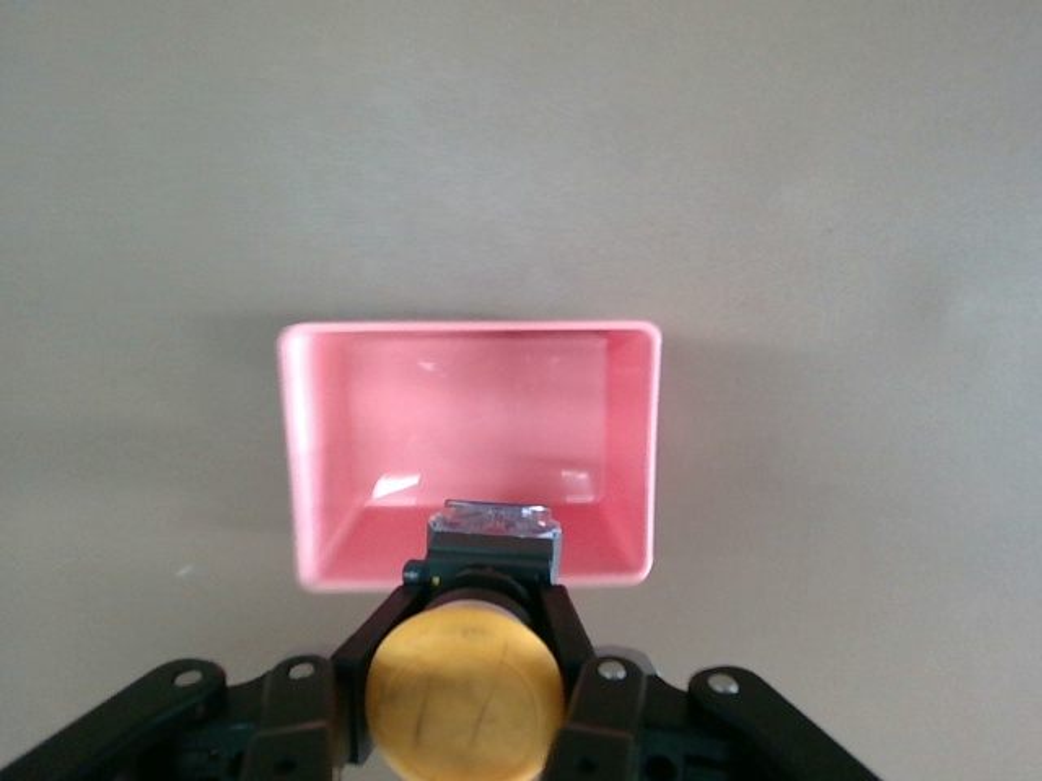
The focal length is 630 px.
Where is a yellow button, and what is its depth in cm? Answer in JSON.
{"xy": [464, 690], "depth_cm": 11.7}
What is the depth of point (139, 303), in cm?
30.2
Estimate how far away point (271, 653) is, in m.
0.340
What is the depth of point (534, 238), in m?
0.306
